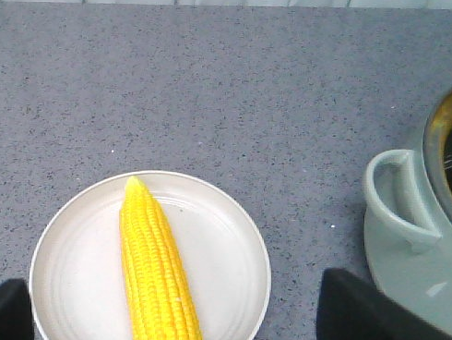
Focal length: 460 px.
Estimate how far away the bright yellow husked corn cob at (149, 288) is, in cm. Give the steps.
True size ≈ 4.6 cm
Endpoints: (126, 294), (185, 280)
Size in the image = √((185 − 126)² + (294 − 280)²) = 61 px
Distance = focal length × true size ÷ size in the image = 460 × 4.6 ÷ 61 = 34.7 cm
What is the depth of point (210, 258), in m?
0.405
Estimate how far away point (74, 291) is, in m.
0.388
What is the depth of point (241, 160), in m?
0.484
